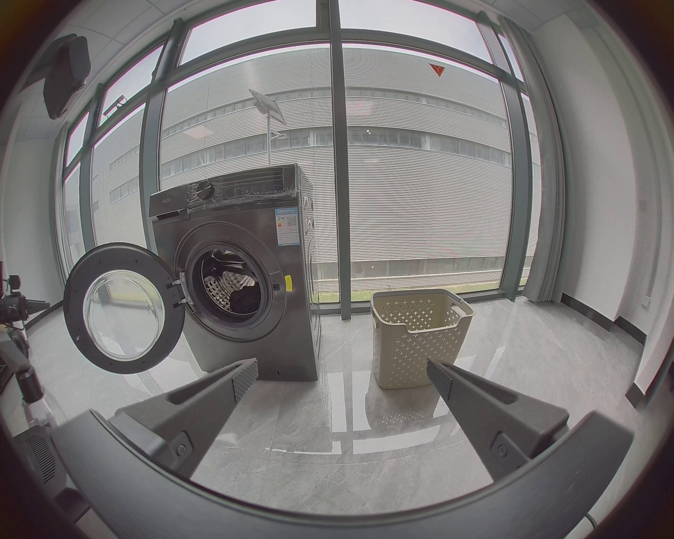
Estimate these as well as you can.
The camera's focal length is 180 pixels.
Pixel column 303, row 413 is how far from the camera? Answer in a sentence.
Pixel column 303, row 413 is at a depth of 57.1 centimetres.
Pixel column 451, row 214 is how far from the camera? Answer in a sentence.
Pixel column 451, row 214 is at a depth of 113.3 centimetres.
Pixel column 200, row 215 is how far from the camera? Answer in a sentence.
Pixel column 200, row 215 is at a depth of 48.4 centimetres.
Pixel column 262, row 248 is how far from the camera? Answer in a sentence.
Pixel column 262, row 248 is at a depth of 53.0 centimetres.
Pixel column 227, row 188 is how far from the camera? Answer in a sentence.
Pixel column 227, row 188 is at a depth of 46.4 centimetres.
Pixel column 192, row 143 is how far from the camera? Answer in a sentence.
Pixel column 192, row 143 is at a depth of 93.2 centimetres.
